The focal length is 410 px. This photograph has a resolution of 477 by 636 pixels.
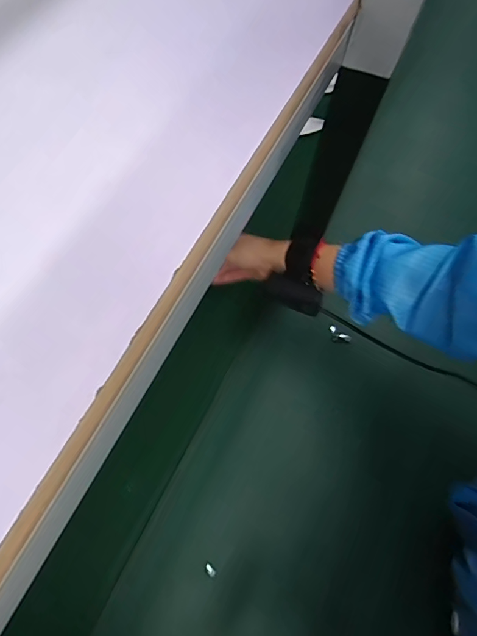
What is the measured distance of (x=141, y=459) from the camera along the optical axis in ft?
2.082

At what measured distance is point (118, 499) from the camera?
0.609 metres

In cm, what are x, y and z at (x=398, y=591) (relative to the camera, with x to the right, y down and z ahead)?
(19.5, 32.6, 61.5)

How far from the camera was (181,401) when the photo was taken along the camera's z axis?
2.214 ft

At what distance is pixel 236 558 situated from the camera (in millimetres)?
620

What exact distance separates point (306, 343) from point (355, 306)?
21.6cm

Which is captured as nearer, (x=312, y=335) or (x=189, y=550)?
(x=189, y=550)

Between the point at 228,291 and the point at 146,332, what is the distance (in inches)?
19.57

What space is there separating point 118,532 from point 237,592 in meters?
0.168

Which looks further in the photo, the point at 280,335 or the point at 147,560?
the point at 280,335

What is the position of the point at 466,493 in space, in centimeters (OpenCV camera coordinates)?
(24.9, 18.1, 52.6)

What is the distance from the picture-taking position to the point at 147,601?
1.914 ft

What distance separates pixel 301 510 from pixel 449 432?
0.237 metres

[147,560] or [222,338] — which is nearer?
[147,560]

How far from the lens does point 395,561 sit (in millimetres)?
629

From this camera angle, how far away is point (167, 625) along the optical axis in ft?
1.895

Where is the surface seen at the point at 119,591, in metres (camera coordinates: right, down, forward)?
(-0.152, 0.325, 0.580)

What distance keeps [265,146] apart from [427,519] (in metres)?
0.597

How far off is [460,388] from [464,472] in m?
0.110

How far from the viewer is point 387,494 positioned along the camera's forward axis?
0.656 m

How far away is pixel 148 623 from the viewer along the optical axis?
0.576 metres
